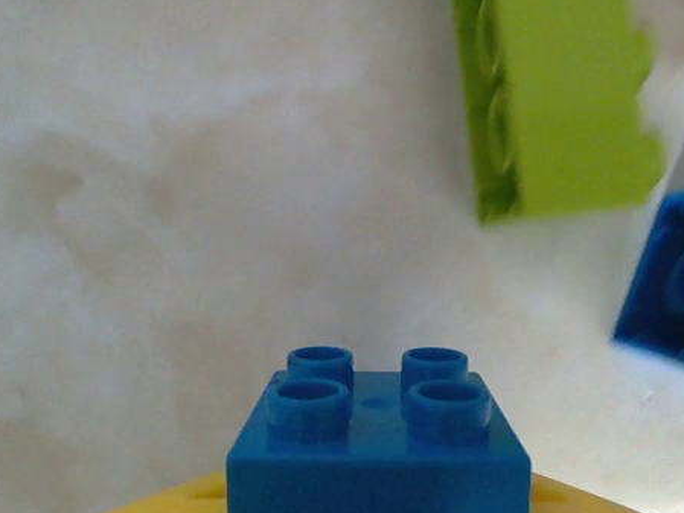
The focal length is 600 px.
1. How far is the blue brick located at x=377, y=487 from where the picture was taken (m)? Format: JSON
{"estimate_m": 0.057}
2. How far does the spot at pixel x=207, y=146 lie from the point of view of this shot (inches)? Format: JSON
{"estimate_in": 4.6}
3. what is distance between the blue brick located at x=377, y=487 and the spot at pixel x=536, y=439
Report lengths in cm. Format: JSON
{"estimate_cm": 7.0}
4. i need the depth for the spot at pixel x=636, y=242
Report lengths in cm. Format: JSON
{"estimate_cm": 11.6}
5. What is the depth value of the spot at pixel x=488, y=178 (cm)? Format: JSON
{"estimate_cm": 11.3}
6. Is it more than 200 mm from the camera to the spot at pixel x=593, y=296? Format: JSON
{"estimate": false}
